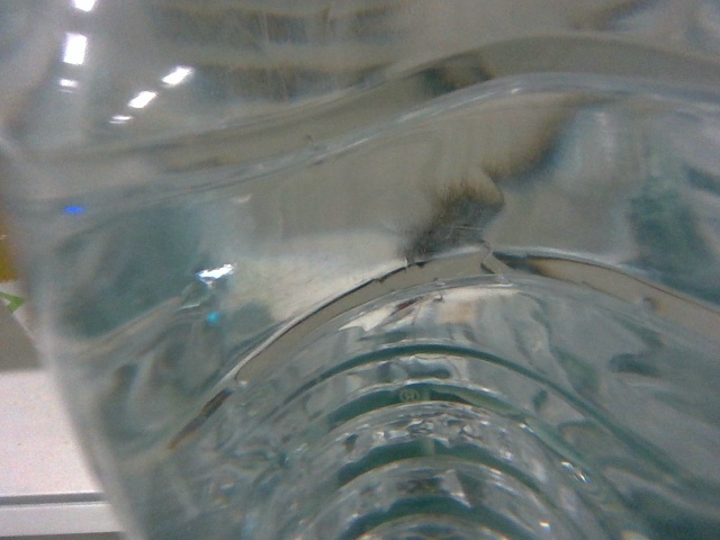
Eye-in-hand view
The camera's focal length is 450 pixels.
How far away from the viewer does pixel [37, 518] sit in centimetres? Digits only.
35.0
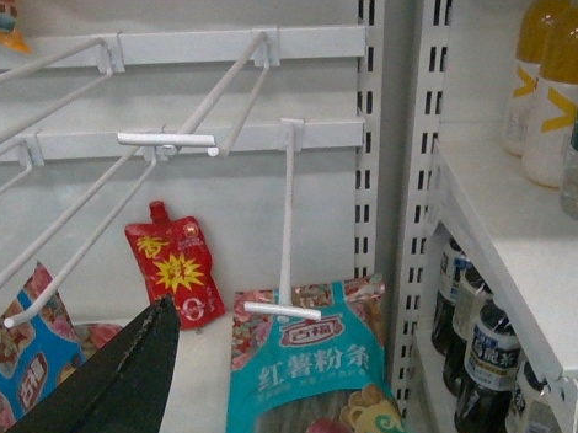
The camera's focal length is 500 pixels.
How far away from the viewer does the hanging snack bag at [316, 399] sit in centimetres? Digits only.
50.2
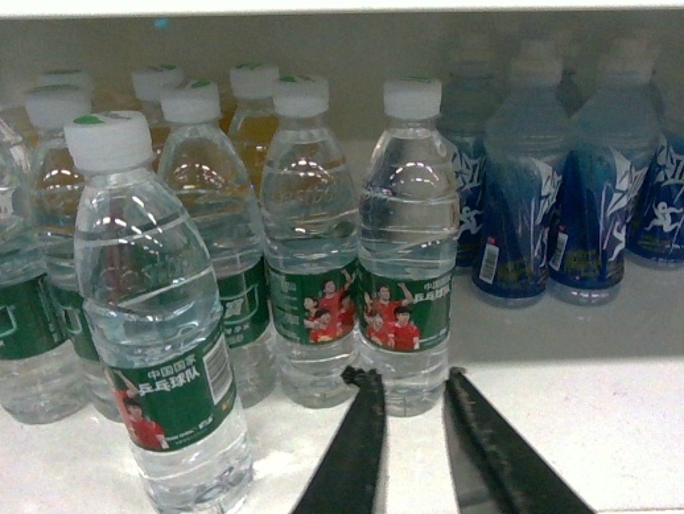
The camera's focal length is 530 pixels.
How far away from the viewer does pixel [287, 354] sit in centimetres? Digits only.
36.3
